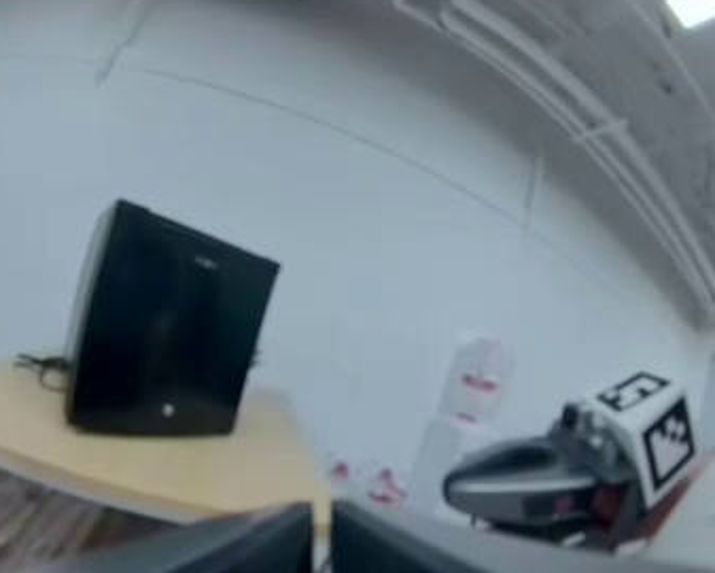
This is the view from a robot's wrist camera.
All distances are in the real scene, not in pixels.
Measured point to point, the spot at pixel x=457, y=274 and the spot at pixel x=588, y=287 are 1.30 m apart.
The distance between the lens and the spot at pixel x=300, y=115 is 1.59 m.
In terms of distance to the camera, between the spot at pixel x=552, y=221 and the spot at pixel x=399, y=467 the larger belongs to the spot at pixel x=552, y=221.
